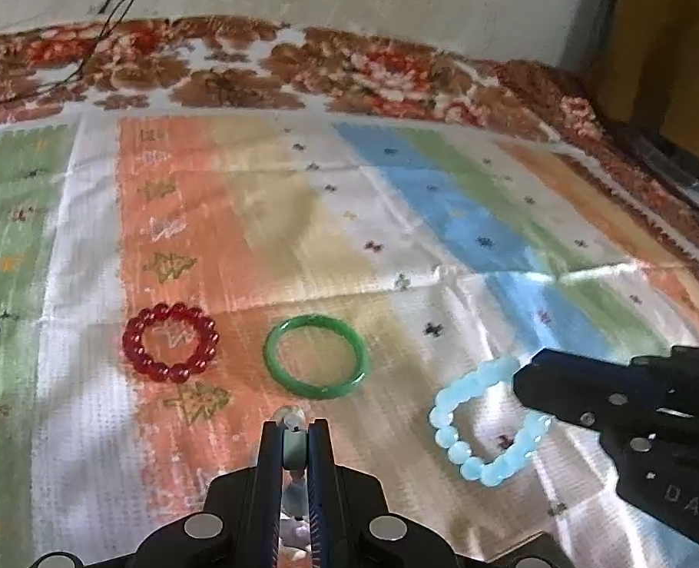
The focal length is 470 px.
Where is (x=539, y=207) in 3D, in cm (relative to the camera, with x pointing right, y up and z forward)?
(28.7, 11.7, 66.6)

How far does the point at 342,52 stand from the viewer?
3.036 ft

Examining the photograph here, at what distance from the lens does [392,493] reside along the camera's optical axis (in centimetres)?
25.9

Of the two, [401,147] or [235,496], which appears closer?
[235,496]

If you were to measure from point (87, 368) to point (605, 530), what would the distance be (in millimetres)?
361

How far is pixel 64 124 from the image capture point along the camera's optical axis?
1.794ft

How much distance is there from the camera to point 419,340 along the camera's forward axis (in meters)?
0.369

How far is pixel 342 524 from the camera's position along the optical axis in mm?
76

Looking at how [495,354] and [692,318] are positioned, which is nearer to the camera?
[495,354]

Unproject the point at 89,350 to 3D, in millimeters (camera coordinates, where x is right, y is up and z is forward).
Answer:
(-175, -43, 283)

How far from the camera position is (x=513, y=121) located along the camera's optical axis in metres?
1.008

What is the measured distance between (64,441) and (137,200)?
11.06 inches

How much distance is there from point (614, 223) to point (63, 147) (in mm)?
848

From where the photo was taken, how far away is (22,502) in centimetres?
18.6

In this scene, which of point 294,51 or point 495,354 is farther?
point 294,51

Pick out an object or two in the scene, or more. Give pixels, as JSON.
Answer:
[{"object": "green bangle", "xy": [320, 354]}, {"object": "red bead bracelet", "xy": [172, 344]}, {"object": "light blue bead bracelet", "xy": [484, 430]}]

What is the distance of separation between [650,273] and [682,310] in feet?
0.264

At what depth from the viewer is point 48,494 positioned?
0.195m
